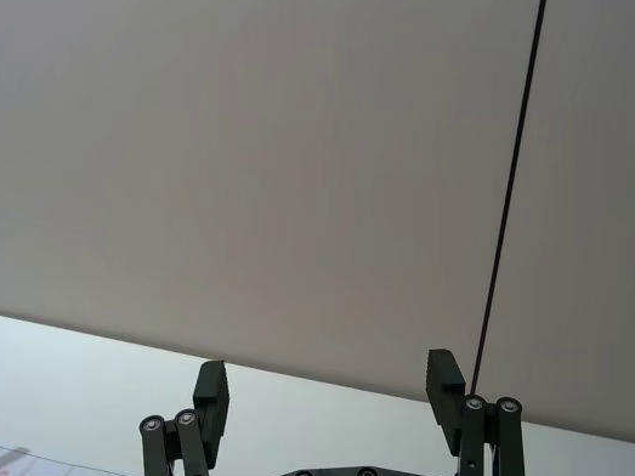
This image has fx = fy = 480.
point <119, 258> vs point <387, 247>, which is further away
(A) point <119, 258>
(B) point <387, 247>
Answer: (A)
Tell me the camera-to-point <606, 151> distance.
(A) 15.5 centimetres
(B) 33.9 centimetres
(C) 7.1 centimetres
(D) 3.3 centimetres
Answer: (B)
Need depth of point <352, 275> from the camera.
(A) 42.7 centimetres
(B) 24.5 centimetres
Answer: (A)
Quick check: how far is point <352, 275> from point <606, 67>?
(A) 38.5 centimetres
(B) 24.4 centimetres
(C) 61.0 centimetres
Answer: (B)
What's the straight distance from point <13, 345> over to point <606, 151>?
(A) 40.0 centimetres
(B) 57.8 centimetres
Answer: (B)
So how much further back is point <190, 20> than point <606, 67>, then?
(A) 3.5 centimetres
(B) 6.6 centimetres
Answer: (B)
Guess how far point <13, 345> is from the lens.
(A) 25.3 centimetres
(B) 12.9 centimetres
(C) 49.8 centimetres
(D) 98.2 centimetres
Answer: (C)
